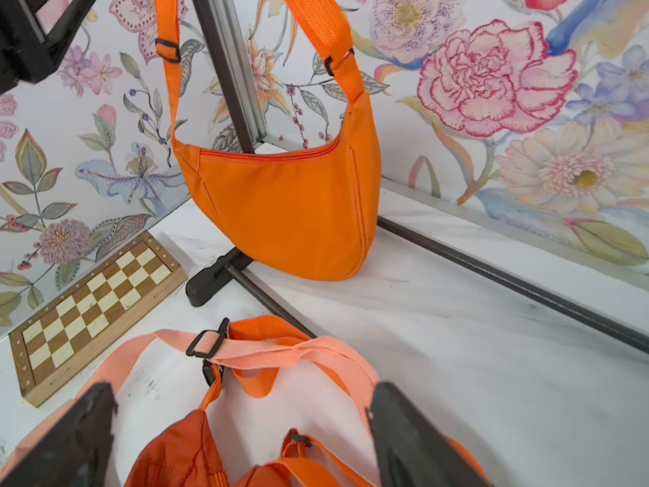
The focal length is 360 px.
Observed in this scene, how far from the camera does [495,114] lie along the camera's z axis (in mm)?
463

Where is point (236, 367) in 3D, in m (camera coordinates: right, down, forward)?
(-0.089, 0.112, 0.354)

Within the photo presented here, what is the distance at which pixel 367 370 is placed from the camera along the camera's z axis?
330 mm

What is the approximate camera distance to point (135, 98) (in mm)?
553

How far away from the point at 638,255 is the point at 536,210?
9.4cm

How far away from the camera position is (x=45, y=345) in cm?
42.2

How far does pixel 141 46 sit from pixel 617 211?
0.665 m

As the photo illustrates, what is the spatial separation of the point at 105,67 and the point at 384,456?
62.6 centimetres

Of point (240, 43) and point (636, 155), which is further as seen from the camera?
point (240, 43)

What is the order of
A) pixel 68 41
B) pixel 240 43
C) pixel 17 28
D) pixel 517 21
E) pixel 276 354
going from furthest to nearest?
pixel 240 43
pixel 517 21
pixel 276 354
pixel 68 41
pixel 17 28

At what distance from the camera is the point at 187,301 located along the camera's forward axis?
18.96 inches

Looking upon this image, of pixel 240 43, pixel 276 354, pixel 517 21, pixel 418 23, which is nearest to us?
pixel 276 354

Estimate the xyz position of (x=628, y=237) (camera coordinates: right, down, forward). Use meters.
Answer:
(0.307, -0.011, 0.465)

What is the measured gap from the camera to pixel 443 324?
16.93 inches

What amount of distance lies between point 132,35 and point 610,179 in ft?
2.136

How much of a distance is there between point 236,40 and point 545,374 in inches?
24.80

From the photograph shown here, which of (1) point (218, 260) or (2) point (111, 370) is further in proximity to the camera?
(1) point (218, 260)

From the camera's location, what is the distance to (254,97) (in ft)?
2.328

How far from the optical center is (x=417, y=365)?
0.404 meters

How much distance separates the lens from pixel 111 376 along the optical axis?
0.364 metres

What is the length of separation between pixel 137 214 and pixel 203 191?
311mm

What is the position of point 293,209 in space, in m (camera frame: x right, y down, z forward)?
(-0.042, -0.042, 0.451)

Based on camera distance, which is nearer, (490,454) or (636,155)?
(490,454)
